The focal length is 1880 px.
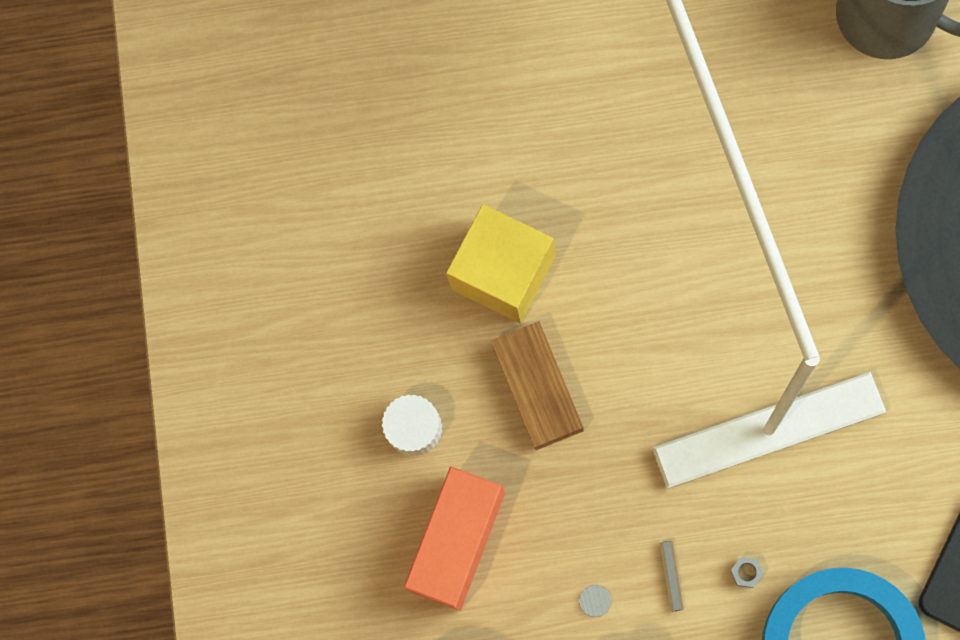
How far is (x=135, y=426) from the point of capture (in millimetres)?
2145

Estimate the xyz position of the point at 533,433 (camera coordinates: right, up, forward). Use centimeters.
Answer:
(3.7, -7.9, 130.1)

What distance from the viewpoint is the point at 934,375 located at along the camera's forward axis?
1.31 m

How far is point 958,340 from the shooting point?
4.247 feet

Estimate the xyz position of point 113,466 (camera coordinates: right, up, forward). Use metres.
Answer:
(-0.416, -0.166, 2.137)

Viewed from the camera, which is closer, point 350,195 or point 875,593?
point 875,593

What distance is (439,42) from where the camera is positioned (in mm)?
1383

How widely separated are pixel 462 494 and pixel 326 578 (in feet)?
0.40

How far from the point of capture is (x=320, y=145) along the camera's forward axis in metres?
1.37

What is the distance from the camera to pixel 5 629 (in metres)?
2.11

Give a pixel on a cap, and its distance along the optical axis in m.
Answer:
(412,425), 1.300 m

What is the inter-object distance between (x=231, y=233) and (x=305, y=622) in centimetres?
28.5

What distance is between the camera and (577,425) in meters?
1.30

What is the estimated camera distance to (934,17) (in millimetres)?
1295

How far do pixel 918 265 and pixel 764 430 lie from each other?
158 millimetres

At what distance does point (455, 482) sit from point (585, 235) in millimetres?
209

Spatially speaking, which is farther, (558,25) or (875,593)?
(558,25)
